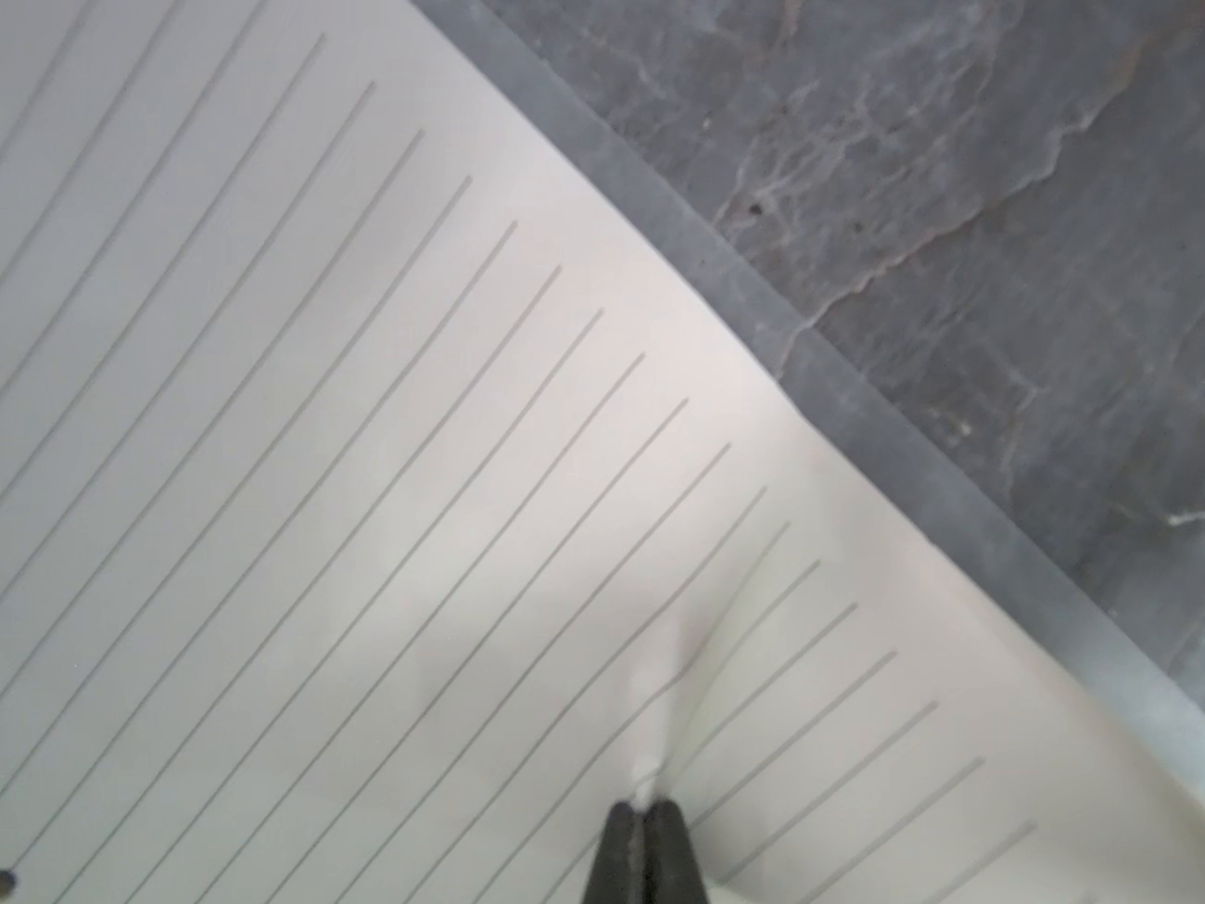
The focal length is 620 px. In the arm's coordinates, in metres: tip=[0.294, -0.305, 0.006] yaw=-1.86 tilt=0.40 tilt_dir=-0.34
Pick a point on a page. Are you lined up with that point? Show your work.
Page: at (310, 532)
Going straight down, the gripper lands at: (647, 823)
Offset right in the picture: about -0.050 m
Offset up in the picture: about 0.042 m
Picture right, in the arm's axes = (cos(yaw), sin(yaw)) = (cos(-1.86), sin(-1.86)) = (-0.285, -0.958)
Picture up, in the arm's axes = (-sin(yaw), cos(yaw)) = (0.958, -0.285)
Move = offset right * picture right + offset up * picture up = -0.050 * (-0.285, -0.958) + 0.042 * (0.958, -0.285) = (0.054, 0.036) m
Goal = tip + move = (0.294, -0.305) + (0.054, 0.036) = (0.348, -0.269) m
Distance to move = sqrt(0.054^2 + 0.036^2) = 0.065 m
Lined up (within 0.02 m)? 0.065 >= 0.02, so no
